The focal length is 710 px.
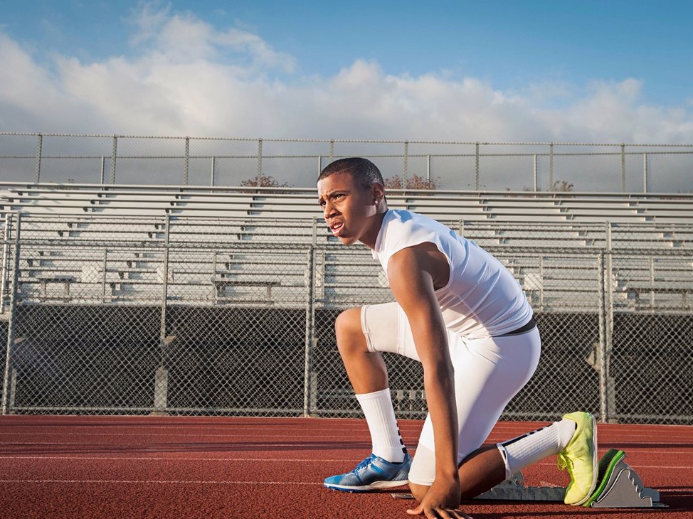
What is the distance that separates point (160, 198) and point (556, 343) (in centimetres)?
1125

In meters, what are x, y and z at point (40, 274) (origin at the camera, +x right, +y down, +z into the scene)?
(-6.33, 0.32, 14.63)

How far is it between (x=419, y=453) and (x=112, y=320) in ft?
23.4

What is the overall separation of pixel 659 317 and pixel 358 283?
5.48 m

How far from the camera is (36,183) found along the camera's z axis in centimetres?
1694

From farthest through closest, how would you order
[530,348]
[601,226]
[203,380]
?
[601,226]
[203,380]
[530,348]

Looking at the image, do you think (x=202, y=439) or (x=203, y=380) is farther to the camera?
(x=203, y=380)

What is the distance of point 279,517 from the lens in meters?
2.85

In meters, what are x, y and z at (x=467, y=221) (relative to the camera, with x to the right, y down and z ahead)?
(2.44, -0.76, 14.15)

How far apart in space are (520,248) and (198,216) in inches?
391

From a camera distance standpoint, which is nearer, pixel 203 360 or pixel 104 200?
pixel 203 360

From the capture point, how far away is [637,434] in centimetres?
747

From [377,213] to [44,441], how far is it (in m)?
4.50

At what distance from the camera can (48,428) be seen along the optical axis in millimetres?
7222

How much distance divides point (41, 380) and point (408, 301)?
766cm

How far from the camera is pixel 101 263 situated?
46.5 ft

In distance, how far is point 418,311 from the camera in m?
2.55

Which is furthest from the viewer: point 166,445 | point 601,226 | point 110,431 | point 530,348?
point 601,226

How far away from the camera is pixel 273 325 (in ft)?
30.4

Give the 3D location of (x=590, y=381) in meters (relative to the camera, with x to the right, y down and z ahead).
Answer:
(3.08, 1.54, 8.87)

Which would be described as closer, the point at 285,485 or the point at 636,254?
the point at 285,485

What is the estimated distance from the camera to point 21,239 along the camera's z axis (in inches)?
554

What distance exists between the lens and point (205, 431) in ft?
23.1
